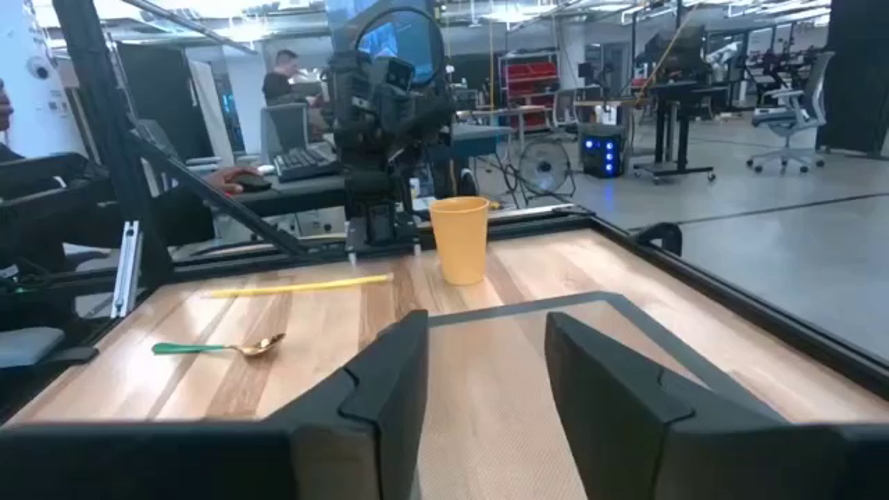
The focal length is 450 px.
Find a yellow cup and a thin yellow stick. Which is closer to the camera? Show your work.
Yellow cup: pixel (459, 213), depth ≈ 56.4 cm
Thin yellow stick: pixel (217, 293), depth ≈ 64.2 cm
Comparison: 56.4 < 64.2
Answer: yellow cup
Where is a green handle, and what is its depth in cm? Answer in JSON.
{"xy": [161, 347], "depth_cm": 50.3}
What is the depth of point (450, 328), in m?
0.495
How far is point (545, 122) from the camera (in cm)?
525.8
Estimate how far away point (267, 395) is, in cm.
40.6
